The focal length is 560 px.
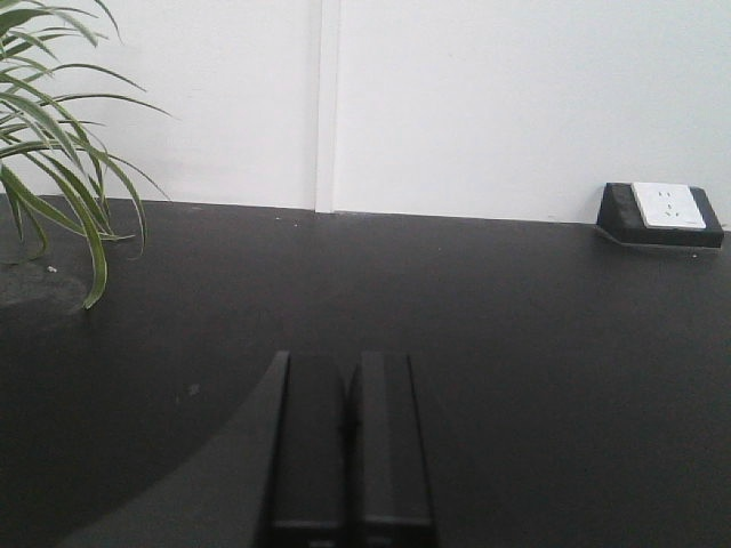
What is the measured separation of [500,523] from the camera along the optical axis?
72 millimetres

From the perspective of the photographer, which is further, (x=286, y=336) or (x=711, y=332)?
(x=711, y=332)

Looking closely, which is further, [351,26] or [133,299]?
[351,26]

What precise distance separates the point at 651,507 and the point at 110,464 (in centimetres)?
32.7

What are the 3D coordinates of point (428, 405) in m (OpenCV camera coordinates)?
(0.014, 0.029, 0.102)

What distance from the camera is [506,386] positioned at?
0.448 m

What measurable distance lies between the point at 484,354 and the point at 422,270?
0.624 feet

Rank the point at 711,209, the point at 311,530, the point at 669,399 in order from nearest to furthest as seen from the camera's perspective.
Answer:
the point at 311,530 → the point at 669,399 → the point at 711,209

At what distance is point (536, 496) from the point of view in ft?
1.118

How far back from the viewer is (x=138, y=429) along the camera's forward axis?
1.238ft

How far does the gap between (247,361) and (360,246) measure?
303mm

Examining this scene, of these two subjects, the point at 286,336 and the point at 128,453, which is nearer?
the point at 128,453

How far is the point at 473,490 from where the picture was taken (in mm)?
78

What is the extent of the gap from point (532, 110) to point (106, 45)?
1.995 feet

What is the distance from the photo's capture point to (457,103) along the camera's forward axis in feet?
2.704

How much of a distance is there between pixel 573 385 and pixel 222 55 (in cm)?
61.9

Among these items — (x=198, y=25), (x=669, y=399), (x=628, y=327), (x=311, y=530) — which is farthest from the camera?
(x=198, y=25)

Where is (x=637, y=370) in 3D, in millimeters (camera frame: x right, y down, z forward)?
(240, 104, 481)

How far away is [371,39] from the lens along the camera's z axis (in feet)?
2.587

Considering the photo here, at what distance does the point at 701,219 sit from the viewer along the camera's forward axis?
2.654 feet

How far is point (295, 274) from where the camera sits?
63.7cm

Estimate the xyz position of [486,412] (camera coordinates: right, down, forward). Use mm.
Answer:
(97, 121, 416)

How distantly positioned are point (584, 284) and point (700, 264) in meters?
0.198
